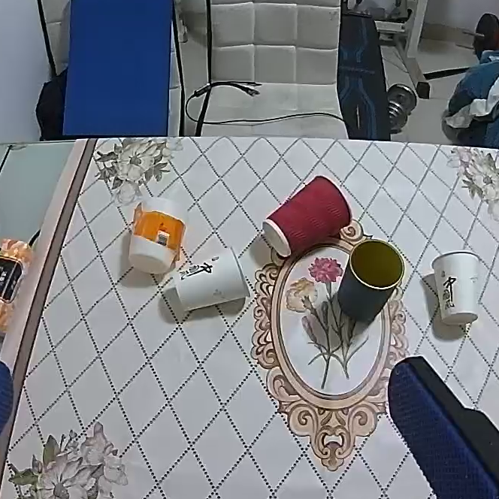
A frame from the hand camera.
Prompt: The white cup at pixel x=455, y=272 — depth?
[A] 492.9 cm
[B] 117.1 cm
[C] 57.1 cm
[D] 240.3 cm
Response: C

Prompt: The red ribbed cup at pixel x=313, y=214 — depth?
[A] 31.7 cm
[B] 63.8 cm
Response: B

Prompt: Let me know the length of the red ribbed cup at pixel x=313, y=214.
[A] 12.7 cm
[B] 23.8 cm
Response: A

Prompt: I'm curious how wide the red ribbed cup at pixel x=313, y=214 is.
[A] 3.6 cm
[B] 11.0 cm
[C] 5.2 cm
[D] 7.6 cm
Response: D

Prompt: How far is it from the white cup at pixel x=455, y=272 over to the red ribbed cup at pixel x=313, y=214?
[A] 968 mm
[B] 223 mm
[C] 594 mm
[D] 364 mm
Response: B

